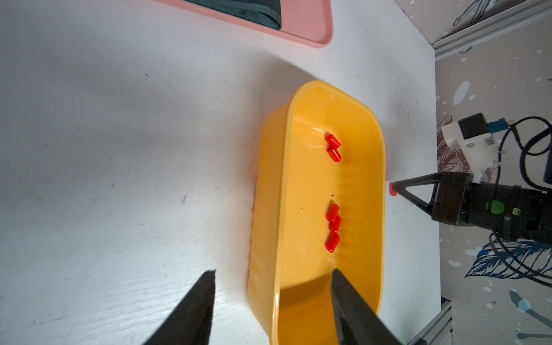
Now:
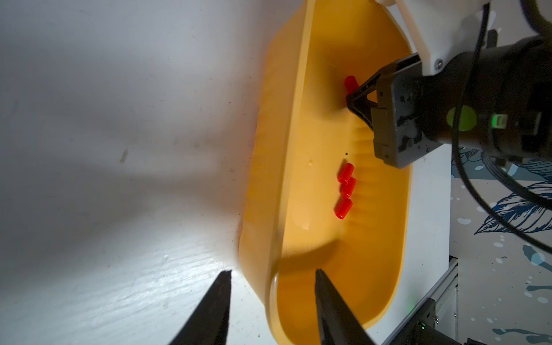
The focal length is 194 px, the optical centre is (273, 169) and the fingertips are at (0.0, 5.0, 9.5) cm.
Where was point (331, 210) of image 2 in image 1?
[322, 245]
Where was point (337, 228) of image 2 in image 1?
[328, 261]
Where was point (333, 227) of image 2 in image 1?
[324, 261]
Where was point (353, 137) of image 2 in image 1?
[337, 181]
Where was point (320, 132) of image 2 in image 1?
[309, 177]
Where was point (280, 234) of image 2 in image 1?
[280, 264]
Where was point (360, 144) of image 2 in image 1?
[343, 186]
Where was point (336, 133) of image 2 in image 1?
[322, 178]
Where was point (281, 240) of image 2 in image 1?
[281, 271]
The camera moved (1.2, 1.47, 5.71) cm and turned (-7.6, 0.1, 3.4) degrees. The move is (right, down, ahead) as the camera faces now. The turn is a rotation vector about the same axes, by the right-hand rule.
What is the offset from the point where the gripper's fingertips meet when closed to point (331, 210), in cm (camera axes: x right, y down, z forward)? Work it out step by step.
Same point in image 1: (322, 245)
Lens distortion: small
With the camera's turn undone = (322, 245) rotated by (7.6, -0.1, -3.4) degrees = (323, 214)
Disparity in x = 323 - 331 = -8 px, too small to triangulate
Depth ≈ 20.5 cm
Right of the camera ≈ 6.1 cm
Down from the camera ≈ 4.1 cm
From the fingertips = (right, down, depth) - fingertips = (6.1, 4.1, 20.5) - (0.0, 5.0, 9.5) = (6.1, -0.9, 11.0) cm
Would the fingertips close on that exact spot? no
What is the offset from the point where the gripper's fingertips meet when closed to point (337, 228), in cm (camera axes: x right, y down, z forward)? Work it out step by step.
Same point in image 1: (328, 261)
Lens distortion: small
With the camera's turn undone = (328, 261) rotated by (7.6, -0.1, -3.4) degrees = (329, 228)
Disparity in x = 329 - 337 = -8 px, too small to triangulate
Depth ≈ 21.0 cm
Right of the camera ≈ 7.0 cm
Down from the camera ≈ 6.0 cm
From the fingertips = (right, down, depth) - fingertips = (7.0, 6.0, 21.0) - (0.0, 5.0, 9.5) = (7.0, 1.0, 11.5) cm
Would the fingertips close on that exact spot? no
